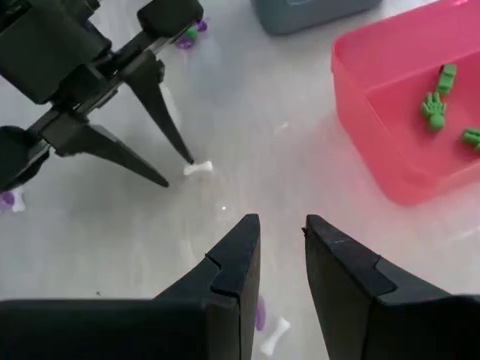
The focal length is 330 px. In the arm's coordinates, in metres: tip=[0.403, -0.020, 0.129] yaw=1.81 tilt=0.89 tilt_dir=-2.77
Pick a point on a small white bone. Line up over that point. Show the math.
Small white bone: at (281, 328)
Where the gripper would land: (304, 299)
Error right in the image ≈ -0.017 m
Error up in the image ≈ -0.018 m
Image right, in the arm's axes = (cos(yaw), sin(yaw)) = (cos(1.81), sin(1.81)) = (-0.237, 0.972)
Image up, in the arm's axes = (-sin(yaw), cos(yaw)) = (-0.972, -0.237)
Move = error right × image right + error up × image up = -0.017 × (-0.237, 0.972) + (-0.018) × (-0.972, -0.237) = (0.022, -0.012) m
New position = tip + move = (0.403, -0.020) + (0.022, -0.012) = (0.425, -0.032) m
Length of the move = √(0.022² + (-0.012)²) = 0.025 m
Lined up before moving (within 0.02 m)? 0.025 ≥ 0.02, so no
